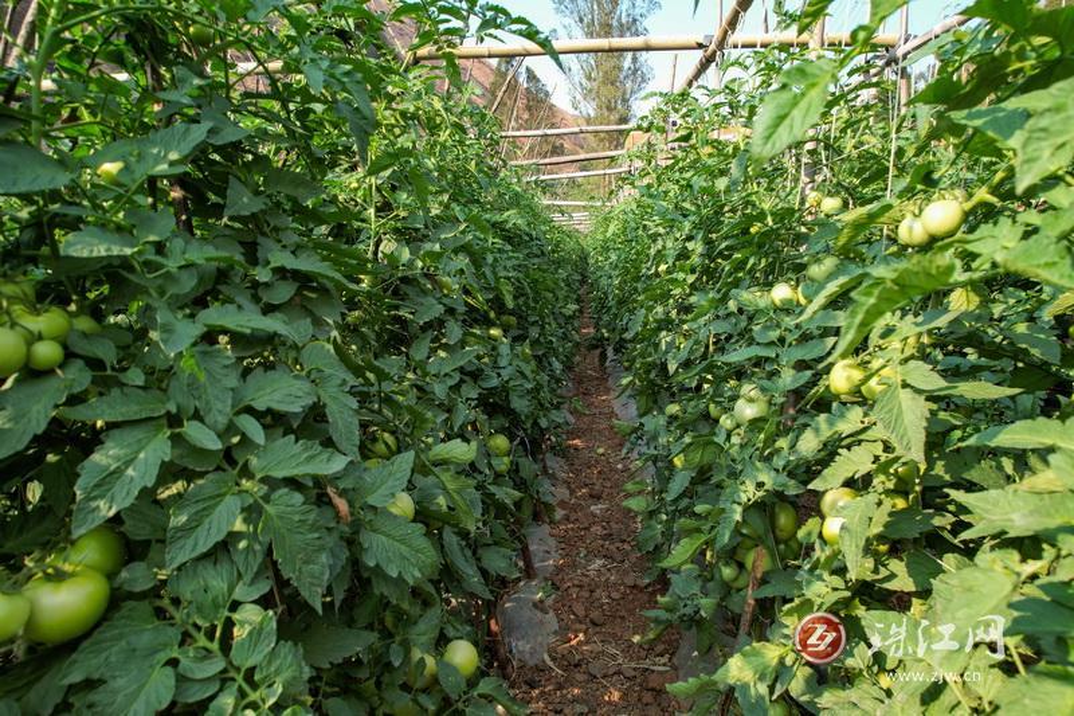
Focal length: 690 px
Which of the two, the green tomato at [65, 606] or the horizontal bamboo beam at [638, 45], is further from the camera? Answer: horizontal bamboo beam
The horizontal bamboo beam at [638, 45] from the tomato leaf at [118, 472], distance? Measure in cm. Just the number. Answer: 248.5
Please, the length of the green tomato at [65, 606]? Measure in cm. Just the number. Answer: 6.7
